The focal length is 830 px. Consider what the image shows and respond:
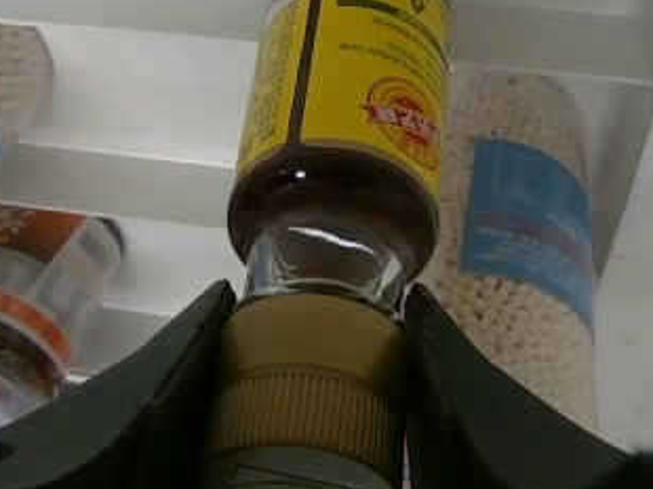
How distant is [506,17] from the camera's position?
0.777 ft

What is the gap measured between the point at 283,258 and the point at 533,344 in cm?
7.5

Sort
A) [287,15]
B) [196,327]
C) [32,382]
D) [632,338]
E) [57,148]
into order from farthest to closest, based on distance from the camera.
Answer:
[632,338] → [57,148] → [32,382] → [287,15] → [196,327]

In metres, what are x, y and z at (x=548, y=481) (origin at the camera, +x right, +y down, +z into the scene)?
(0.017, 0.018, 0.063)

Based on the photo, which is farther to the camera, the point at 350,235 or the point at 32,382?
the point at 32,382

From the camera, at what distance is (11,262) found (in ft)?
1.019

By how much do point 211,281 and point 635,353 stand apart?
18.6cm

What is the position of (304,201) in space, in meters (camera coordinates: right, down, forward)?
(-0.004, -0.008, 0.146)

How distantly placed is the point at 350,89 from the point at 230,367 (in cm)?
6.0

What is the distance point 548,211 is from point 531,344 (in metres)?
0.044

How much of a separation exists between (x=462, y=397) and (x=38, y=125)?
0.264 metres

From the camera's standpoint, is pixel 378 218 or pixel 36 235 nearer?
pixel 378 218

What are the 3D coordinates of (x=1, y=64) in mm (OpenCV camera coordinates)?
(-105, -58, 266)

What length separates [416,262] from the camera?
0.504ft

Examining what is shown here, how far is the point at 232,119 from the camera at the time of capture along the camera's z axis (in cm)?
29.6

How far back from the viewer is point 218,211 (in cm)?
30.1

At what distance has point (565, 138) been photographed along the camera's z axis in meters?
0.241

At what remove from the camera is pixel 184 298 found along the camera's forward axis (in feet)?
1.252

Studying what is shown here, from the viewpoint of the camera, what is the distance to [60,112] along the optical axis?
12.20 inches

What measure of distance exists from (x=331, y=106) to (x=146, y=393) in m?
0.075

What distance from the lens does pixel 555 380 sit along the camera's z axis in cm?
18.2

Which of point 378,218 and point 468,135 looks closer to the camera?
point 378,218

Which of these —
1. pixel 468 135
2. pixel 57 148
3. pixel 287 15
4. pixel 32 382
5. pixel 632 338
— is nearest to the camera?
pixel 287 15
